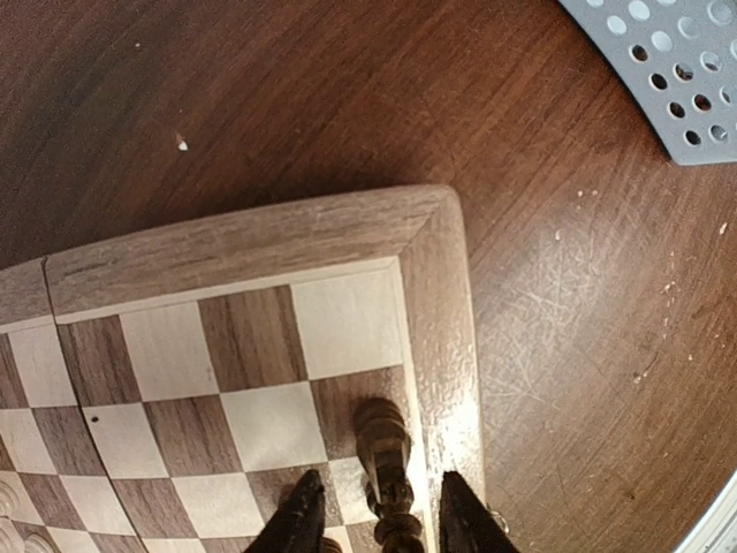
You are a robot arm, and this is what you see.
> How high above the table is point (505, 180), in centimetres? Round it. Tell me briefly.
It's 0 cm up.
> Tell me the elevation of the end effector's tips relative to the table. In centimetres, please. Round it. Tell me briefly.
The tips are 5 cm up.
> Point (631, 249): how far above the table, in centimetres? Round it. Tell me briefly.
It's 0 cm up.
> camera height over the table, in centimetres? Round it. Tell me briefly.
The camera is at 14 cm.
